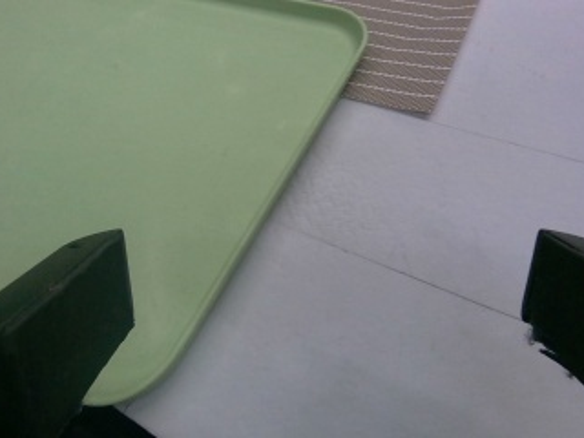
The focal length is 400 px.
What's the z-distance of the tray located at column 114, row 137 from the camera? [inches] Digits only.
9.8

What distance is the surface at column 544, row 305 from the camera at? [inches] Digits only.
3.4

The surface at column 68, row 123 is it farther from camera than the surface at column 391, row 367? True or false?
True

